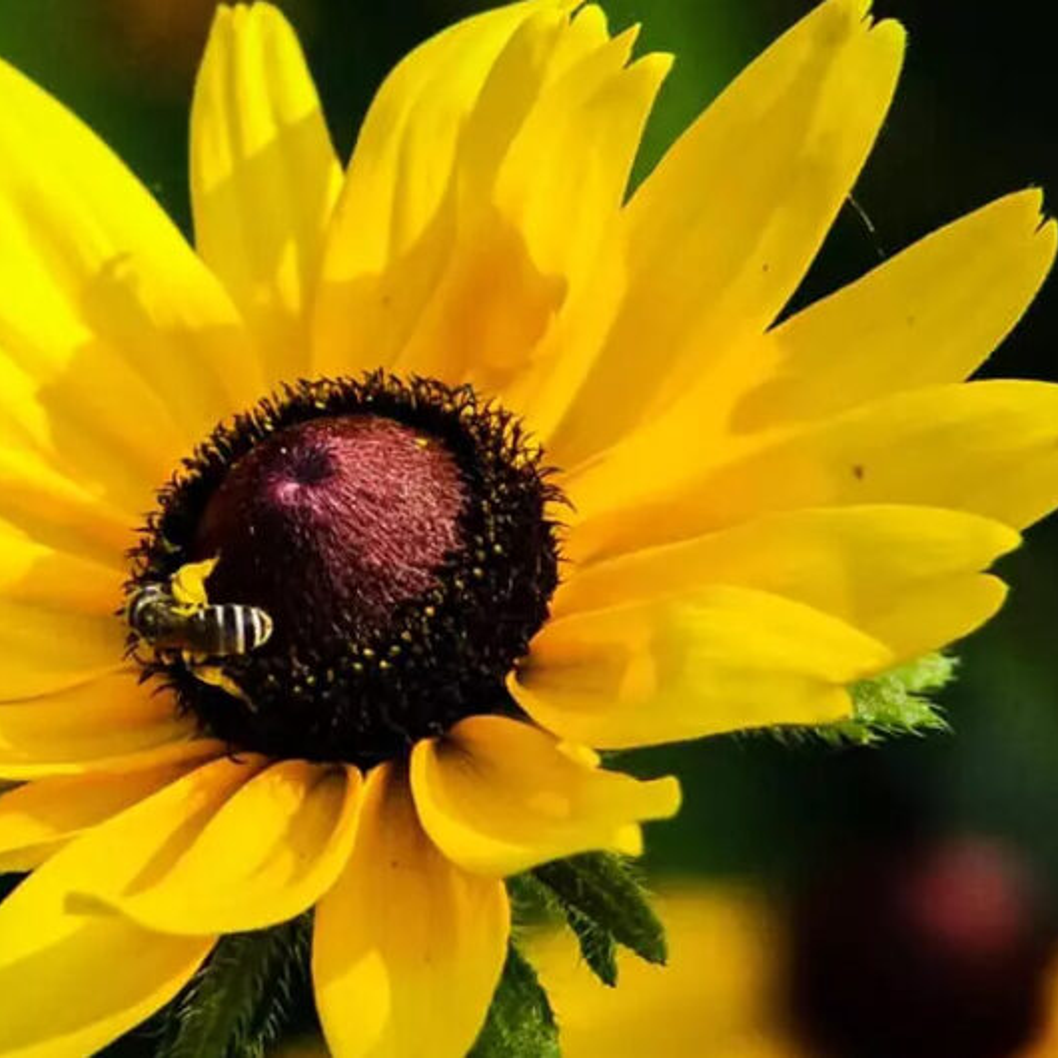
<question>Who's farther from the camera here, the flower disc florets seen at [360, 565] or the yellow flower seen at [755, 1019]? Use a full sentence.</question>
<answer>For the flower disc florets seen at [360, 565] versus the yellow flower seen at [755, 1019], the deeper object is the yellow flower.</answer>
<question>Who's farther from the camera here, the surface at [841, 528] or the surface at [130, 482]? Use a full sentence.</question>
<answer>For the surface at [841, 528] versus the surface at [130, 482], the deeper object is the surface at [130, 482].</answer>
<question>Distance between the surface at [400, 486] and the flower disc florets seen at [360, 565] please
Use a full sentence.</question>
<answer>Between the surface at [400, 486] and the flower disc florets seen at [360, 565], the distance is 0.5cm.</answer>
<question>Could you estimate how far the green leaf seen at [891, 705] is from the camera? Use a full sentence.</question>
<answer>From the lens, the green leaf seen at [891, 705] is about 16.7cm away.</answer>
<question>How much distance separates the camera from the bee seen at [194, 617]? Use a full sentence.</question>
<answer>Relative to the camera, the bee seen at [194, 617] sits at a depth of 17.3cm.</answer>
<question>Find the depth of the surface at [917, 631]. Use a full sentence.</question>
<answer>The camera's distance to the surface at [917, 631] comes out to 15.8cm.</answer>
